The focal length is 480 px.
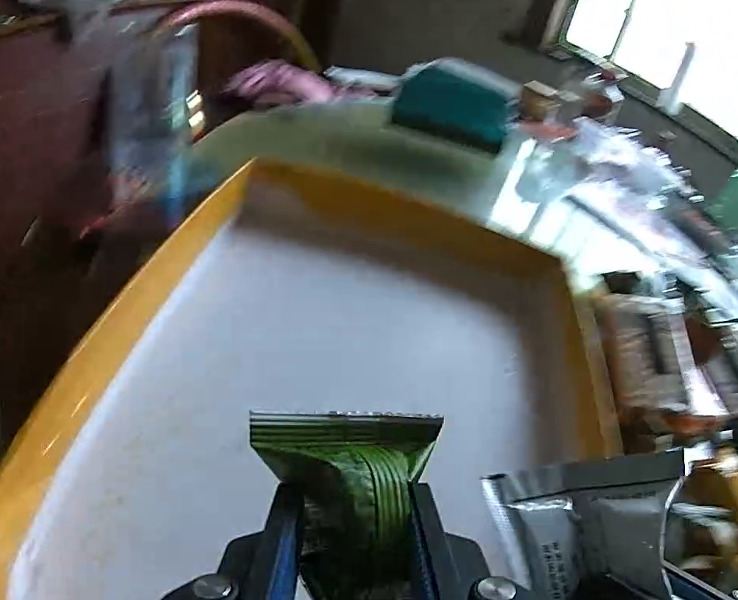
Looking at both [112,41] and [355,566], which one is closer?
[355,566]

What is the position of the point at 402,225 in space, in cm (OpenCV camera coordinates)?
(2.3, -5.1, 32.6)

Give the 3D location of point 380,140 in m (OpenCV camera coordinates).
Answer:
(0.014, -0.185, 0.535)

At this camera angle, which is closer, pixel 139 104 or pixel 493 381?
pixel 493 381

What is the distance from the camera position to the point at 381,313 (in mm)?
278

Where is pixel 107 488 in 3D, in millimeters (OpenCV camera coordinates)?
(-104, 71, 159)

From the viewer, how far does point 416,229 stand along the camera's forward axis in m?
0.326

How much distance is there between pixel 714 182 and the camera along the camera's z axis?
4.407ft

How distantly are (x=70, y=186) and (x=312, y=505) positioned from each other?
42.3 centimetres

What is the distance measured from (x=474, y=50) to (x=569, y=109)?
3.219 feet

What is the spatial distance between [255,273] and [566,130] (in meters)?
0.685

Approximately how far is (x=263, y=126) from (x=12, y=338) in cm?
34.3

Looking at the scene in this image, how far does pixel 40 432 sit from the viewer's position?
0.139m

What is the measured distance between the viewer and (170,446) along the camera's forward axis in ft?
0.594

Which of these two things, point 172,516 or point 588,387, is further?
point 588,387

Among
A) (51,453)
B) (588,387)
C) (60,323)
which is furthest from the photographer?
(60,323)

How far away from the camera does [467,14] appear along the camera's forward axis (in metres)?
1.551

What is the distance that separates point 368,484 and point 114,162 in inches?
17.71

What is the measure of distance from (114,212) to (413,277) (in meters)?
0.223

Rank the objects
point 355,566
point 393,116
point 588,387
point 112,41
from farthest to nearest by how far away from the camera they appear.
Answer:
point 112,41 > point 393,116 > point 588,387 > point 355,566

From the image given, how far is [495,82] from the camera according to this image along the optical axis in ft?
1.745

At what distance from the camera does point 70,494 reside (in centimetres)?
15.0

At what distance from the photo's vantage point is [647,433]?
0.240 meters
